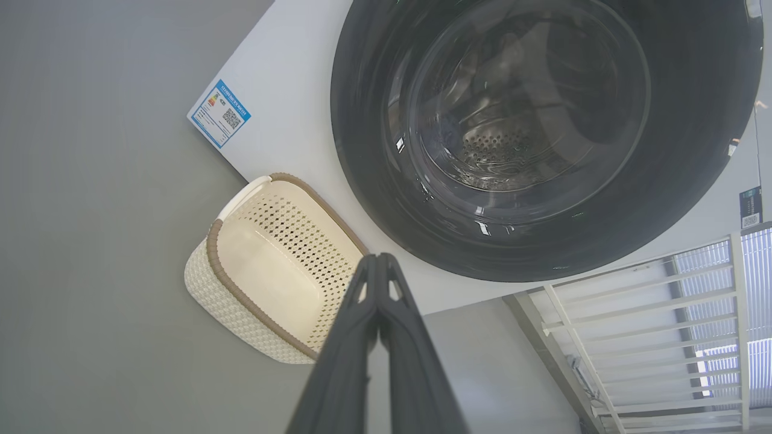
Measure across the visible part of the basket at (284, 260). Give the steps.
Actual size ≈ 23.8 cm
Opposite edges: (235, 333), (324, 202)
Size in the image = √((324 − 235)² + (333 − 202)²) = 158 px
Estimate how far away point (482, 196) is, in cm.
45.9
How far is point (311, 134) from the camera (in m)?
0.46
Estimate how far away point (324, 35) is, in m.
0.37
